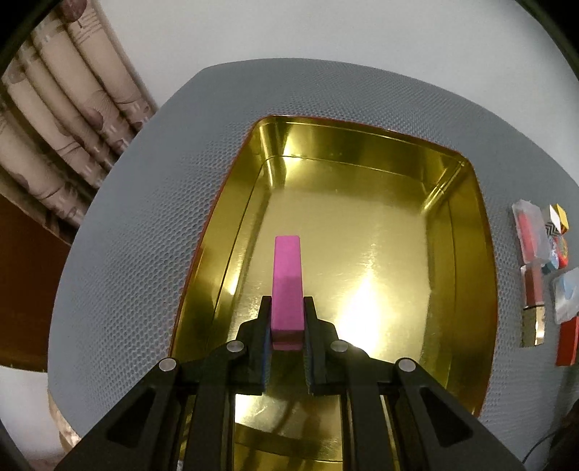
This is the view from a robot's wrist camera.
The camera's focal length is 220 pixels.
From the camera's point of view, how much farther is pixel 163,200 than pixel 423,318?

~6.5 cm

Looking at this photo, what's the depth of pixel 353,72?

~26.4 cm

Tell me if pixel 435,130 is beyond 36 cm from the camera.

No

How far does pixel 254,94 lie from the point of view of this shot?

~25.5 cm

Please give distance of pixel 435,130 from pixel 269,136.

~20.8 cm

Tell me if pixel 103,196 is farther away than pixel 269,136.

Yes

Using depth, how far is pixel 163,200 from pixel 103,196?

~13.2 cm

